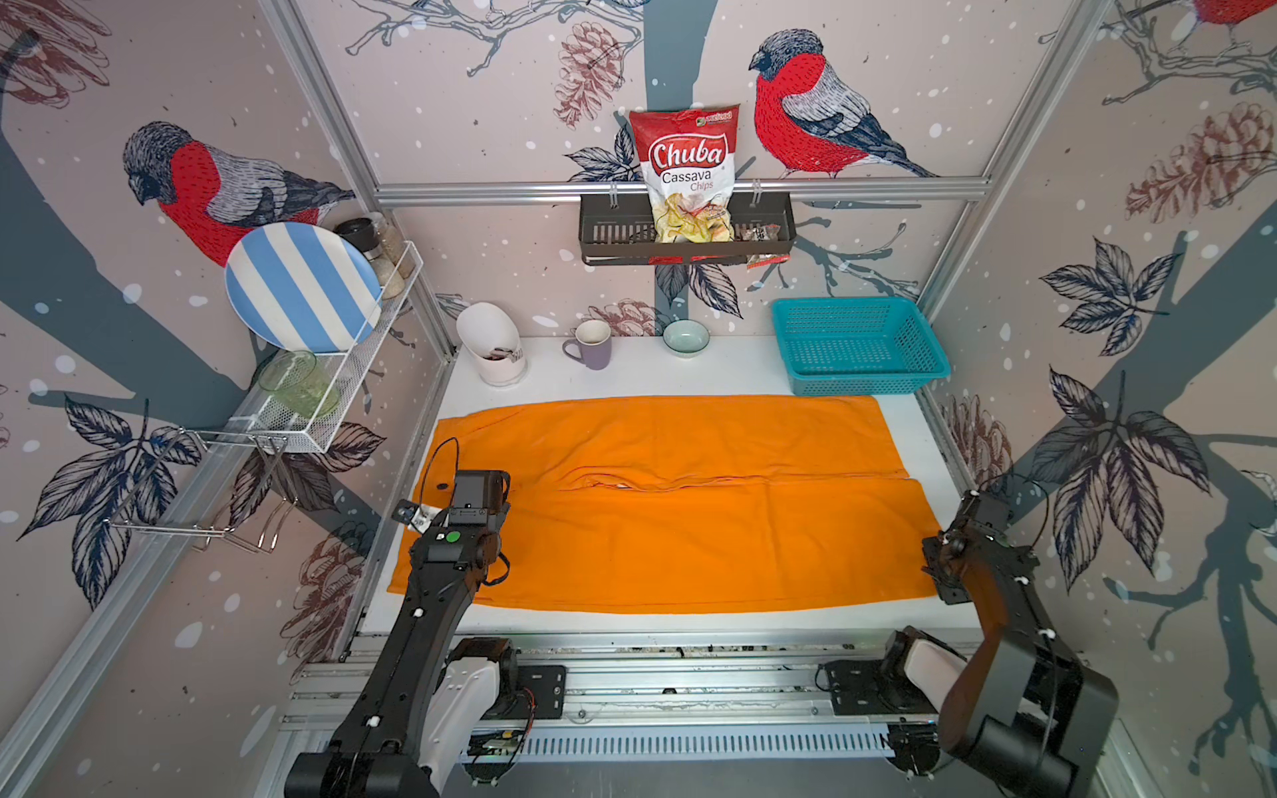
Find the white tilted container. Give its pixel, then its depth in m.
(490, 335), 1.099 m
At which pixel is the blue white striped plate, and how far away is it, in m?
(309, 290), 0.750 m
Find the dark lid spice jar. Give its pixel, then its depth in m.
(361, 231), 0.805 m
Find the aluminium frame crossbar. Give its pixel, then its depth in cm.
(382, 195), 94.1 cm
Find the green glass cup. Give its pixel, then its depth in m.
(296, 374), 0.720 m
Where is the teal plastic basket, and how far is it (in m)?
(848, 345), 1.235 m
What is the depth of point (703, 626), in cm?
82.0
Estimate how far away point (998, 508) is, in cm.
68.3
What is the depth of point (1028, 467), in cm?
88.5
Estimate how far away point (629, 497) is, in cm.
95.6
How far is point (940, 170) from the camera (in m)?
0.949
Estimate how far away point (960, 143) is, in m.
0.914
